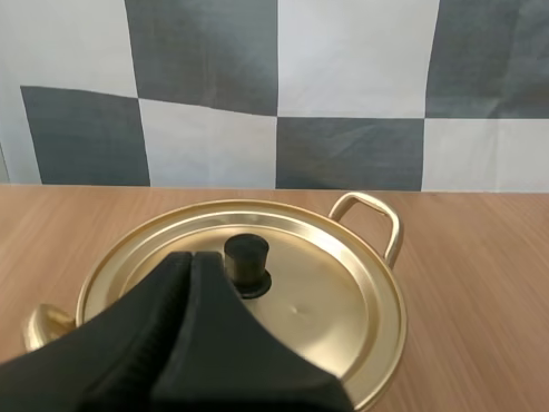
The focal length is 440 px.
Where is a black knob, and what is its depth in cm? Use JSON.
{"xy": [245, 264], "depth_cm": 21.6}
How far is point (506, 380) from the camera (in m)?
0.26
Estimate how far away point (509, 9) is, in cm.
41.5
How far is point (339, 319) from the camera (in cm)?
21.7
